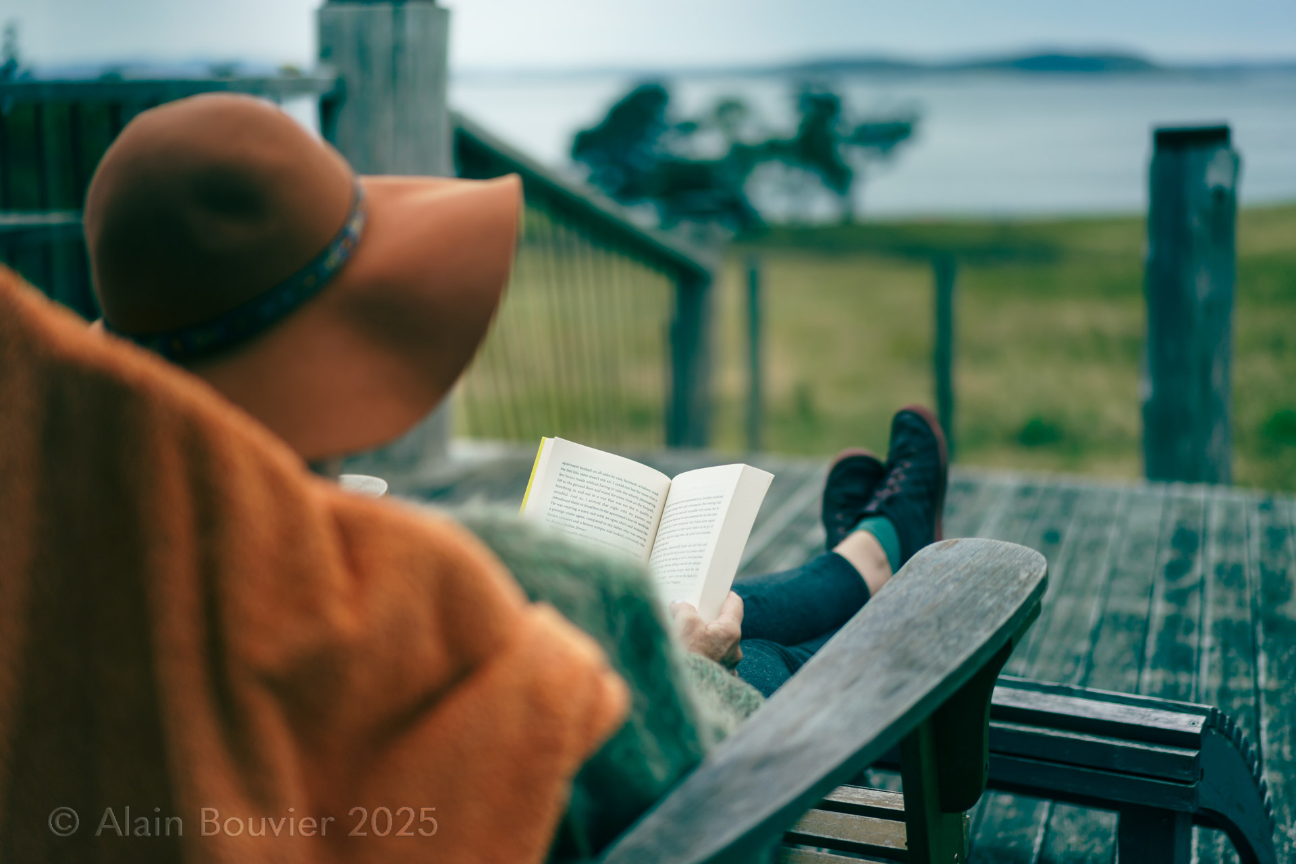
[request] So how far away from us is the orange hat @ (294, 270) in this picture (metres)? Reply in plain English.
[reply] Maybe 1.161 m.
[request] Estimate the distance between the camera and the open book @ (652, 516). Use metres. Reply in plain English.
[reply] It's 1.608 m away.
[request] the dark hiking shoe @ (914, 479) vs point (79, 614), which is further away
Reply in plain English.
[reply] It's the dark hiking shoe @ (914, 479).
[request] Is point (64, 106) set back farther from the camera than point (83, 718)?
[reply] Yes
